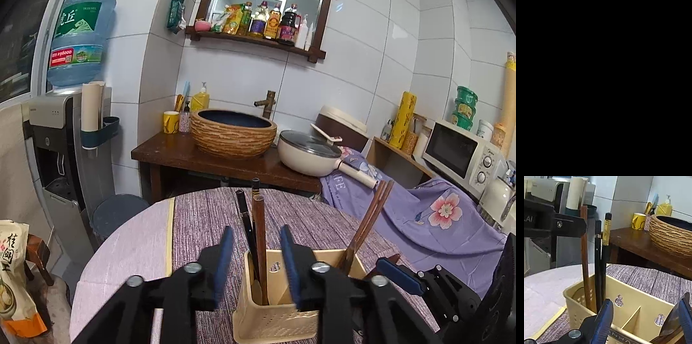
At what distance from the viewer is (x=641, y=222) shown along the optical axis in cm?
107.4

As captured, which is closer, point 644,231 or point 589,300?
point 589,300

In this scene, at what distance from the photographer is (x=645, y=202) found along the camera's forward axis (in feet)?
3.788

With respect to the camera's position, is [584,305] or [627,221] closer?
[584,305]

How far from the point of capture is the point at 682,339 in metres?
0.123

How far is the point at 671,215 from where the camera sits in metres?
1.077

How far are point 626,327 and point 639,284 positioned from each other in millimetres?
299

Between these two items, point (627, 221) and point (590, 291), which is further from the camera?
point (627, 221)

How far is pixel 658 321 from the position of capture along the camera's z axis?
0.192m

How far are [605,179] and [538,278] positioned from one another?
27.78 inches

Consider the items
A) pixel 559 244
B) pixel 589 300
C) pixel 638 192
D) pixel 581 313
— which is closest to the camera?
pixel 581 313

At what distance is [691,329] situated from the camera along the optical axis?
78 millimetres

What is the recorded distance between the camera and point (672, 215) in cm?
106.9

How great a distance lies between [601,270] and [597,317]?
4.58 inches

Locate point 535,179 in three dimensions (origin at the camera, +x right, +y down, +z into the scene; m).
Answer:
(-0.507, -0.512, 0.917)

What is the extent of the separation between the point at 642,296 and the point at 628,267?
1.182 ft

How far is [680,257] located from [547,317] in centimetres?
63.7

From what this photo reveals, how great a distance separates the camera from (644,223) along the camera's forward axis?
1079 mm

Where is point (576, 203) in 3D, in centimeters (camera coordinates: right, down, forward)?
(-17.1, -28.5, 80.4)

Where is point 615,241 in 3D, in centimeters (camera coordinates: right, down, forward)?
(3.8, -10.0, 87.2)

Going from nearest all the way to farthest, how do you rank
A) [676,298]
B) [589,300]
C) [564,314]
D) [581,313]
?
[581,313] → [589,300] → [564,314] → [676,298]

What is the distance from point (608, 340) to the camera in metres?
0.158

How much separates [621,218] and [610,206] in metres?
0.135
